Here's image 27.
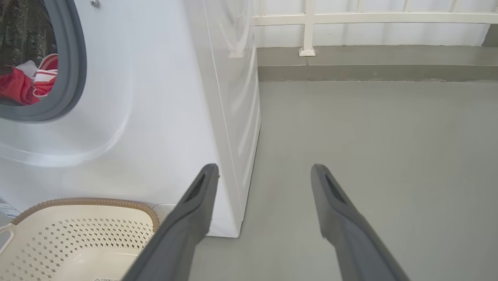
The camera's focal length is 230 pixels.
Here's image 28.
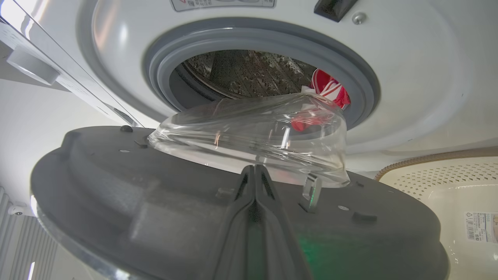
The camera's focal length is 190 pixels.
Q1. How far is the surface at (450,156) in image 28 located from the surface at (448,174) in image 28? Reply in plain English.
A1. Around 4.6 centimetres.

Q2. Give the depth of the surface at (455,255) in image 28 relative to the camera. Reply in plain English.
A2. Depth: 33.3 centimetres.

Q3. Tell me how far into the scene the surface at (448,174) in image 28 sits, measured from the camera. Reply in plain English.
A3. I'd say 34.7 centimetres.

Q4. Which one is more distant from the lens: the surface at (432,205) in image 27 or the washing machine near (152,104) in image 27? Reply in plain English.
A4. It would be the surface at (432,205) in image 27.

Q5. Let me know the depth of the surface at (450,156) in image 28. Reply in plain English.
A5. Around 32.7 centimetres.

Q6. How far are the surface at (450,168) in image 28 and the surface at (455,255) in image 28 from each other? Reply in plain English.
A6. About 16.4 centimetres apart.

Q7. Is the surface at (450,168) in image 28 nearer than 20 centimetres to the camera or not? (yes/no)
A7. no

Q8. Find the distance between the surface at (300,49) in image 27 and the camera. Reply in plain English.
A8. The camera is 115.8 centimetres from the surface at (300,49) in image 27.

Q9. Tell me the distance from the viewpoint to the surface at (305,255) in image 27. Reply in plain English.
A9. Looks like 46.1 centimetres.

